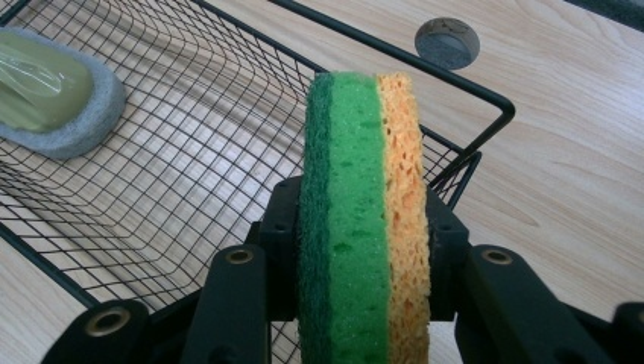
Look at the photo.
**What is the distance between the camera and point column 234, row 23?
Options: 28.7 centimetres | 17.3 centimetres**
17.3 centimetres

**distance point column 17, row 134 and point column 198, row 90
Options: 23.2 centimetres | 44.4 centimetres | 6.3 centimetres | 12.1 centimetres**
12.1 centimetres

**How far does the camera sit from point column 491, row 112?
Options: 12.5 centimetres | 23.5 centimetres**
23.5 centimetres

